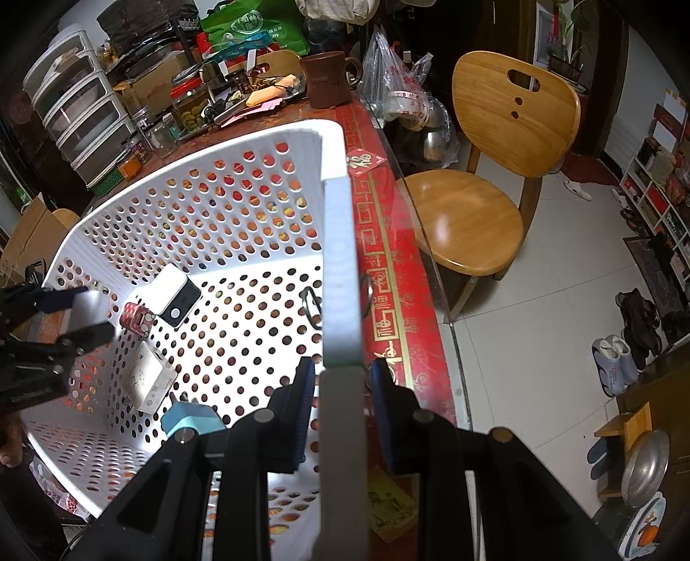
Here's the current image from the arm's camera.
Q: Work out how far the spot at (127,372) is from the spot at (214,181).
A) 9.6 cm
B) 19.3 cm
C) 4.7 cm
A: B)
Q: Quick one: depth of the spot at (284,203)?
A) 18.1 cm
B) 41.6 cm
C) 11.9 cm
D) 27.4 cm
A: A)
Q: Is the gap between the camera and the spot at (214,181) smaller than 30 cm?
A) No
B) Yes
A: B)
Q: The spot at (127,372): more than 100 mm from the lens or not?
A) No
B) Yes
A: B)
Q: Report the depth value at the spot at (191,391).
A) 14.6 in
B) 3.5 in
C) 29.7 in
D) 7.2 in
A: D)
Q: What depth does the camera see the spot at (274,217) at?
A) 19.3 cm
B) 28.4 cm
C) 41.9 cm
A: A)
